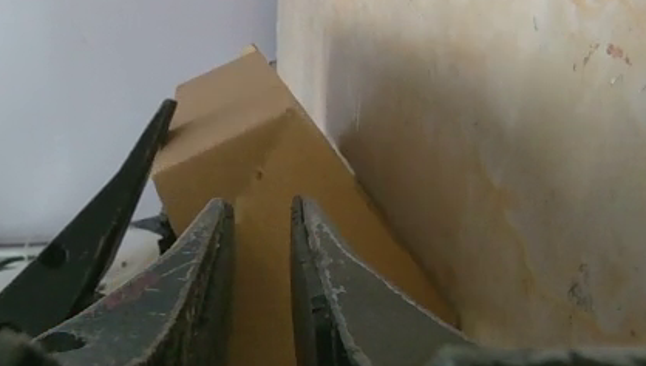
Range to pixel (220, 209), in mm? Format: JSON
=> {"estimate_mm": 132}
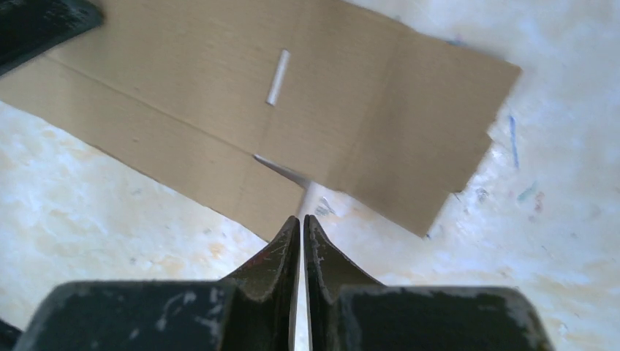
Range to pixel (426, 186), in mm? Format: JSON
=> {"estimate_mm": 163}
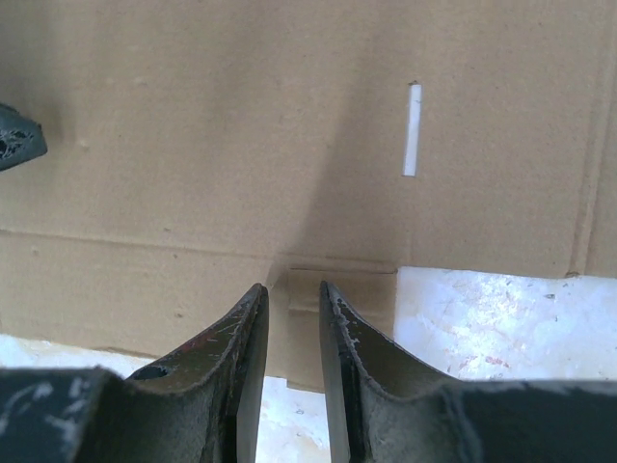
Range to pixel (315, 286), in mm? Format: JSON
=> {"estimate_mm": 152}
